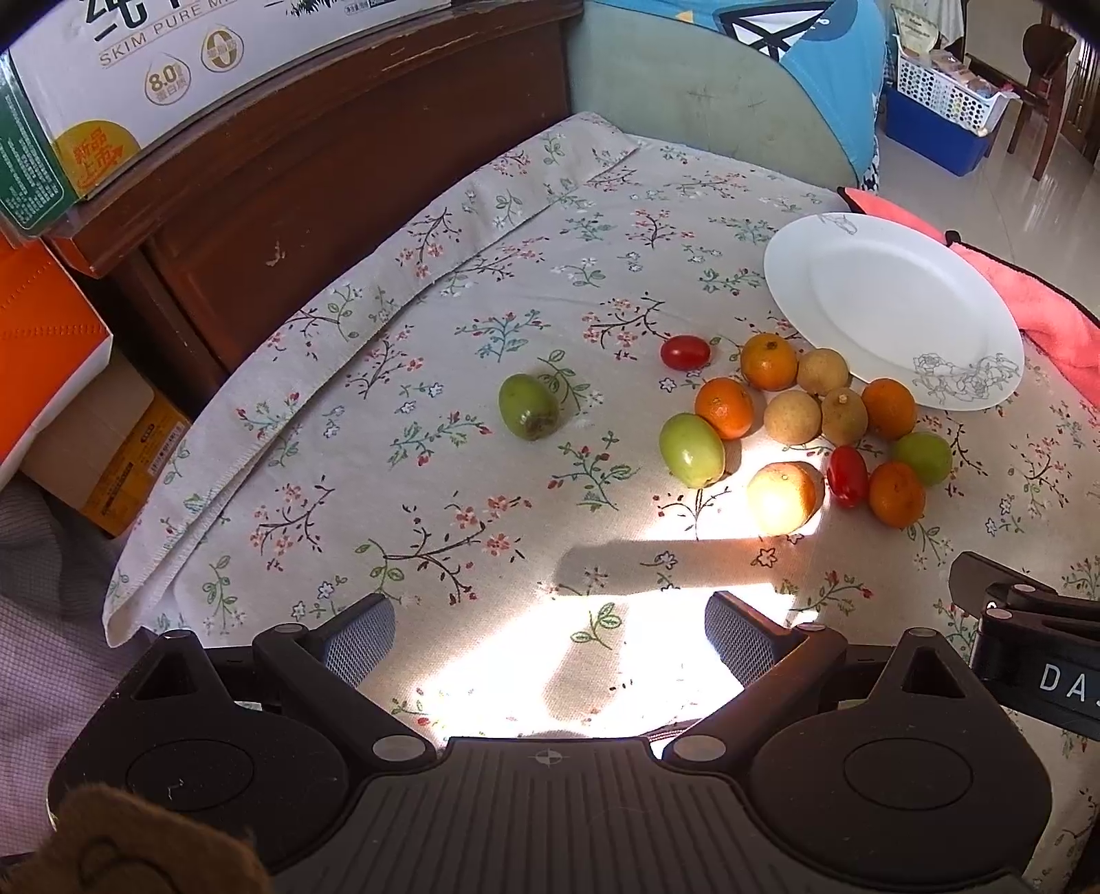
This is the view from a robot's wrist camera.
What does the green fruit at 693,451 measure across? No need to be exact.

Approx. 0.03 m.

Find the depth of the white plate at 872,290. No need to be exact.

Approx. 0.30 m.

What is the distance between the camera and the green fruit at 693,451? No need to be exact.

Approx. 0.22 m.

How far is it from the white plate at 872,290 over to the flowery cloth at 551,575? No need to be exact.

Approx. 0.30 m.

